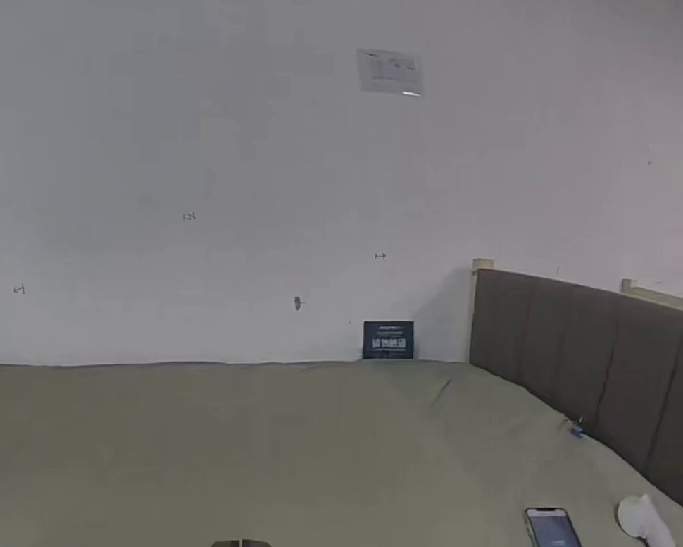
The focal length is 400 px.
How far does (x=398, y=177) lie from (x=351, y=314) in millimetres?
477

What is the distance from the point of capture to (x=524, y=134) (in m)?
1.41

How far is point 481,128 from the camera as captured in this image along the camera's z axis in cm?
136.9

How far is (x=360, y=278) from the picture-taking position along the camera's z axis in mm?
1311

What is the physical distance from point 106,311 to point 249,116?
784mm

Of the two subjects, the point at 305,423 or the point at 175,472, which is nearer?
the point at 175,472

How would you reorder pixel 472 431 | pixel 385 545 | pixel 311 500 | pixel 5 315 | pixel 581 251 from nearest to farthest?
pixel 385 545
pixel 311 500
pixel 472 431
pixel 5 315
pixel 581 251

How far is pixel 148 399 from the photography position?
32.55 inches

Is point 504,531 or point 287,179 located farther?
point 287,179

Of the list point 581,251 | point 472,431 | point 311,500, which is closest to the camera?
point 311,500

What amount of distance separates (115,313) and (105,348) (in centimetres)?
12.9

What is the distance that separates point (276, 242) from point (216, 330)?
13.45 inches

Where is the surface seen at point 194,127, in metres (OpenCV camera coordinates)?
(-0.435, -0.484, 1.183)

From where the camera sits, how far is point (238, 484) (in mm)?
520

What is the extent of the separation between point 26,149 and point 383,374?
1.39m

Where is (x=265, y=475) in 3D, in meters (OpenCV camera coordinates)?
(-0.110, 0.308, 0.551)

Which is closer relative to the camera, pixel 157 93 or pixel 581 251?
pixel 157 93

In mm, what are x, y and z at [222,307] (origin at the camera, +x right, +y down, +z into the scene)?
(-372, 103, 1225)

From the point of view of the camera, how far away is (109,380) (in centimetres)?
93.7

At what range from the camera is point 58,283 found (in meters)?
1.11

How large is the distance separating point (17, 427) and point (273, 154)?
104.3cm

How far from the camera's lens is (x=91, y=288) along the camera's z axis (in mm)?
1135

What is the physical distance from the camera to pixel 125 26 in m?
1.11
